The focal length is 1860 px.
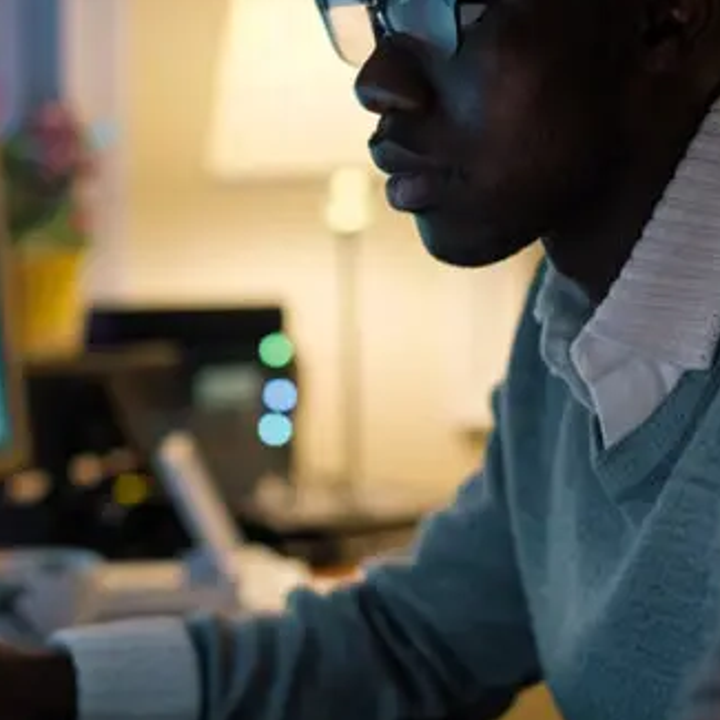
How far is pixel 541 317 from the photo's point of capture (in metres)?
1.22

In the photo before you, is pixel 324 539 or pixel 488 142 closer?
pixel 488 142

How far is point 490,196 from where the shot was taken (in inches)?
41.7

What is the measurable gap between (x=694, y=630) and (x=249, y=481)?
3.74 ft

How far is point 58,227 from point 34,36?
393 mm

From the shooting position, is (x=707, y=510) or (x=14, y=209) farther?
(x=14, y=209)

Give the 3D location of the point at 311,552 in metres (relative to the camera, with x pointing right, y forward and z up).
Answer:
(-0.05, 1.94, -0.20)

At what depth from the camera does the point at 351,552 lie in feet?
6.44

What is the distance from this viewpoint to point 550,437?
1.28m

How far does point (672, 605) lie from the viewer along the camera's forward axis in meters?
1.04

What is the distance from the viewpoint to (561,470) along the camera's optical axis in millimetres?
1211

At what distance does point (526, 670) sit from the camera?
1348 mm

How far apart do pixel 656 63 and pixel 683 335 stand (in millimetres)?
159

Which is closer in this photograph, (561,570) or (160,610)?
(561,570)

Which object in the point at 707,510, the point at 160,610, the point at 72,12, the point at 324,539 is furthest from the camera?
the point at 72,12

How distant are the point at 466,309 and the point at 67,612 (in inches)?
45.0

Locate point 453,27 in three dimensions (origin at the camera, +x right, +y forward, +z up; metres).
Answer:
(0.05, 1.03, 0.18)

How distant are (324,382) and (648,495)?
1.43 meters

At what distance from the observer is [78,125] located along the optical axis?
2287 millimetres

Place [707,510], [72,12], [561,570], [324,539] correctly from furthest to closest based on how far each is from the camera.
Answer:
[72,12]
[324,539]
[561,570]
[707,510]

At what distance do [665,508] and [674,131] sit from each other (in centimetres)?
22

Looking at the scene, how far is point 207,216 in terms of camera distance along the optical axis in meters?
2.45

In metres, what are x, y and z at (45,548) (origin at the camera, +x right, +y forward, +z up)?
(-0.31, 1.83, -0.19)
